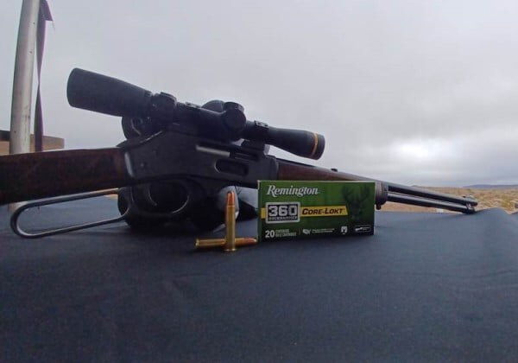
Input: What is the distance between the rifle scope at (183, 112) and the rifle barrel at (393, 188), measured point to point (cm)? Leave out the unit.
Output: 35
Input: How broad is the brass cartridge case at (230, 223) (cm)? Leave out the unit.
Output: 1
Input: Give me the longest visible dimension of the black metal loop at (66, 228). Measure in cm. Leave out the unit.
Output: 13
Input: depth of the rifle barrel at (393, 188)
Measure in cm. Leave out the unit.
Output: 49
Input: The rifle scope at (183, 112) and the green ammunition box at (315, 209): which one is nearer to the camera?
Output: rifle scope
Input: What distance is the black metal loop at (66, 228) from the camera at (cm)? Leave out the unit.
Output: 36
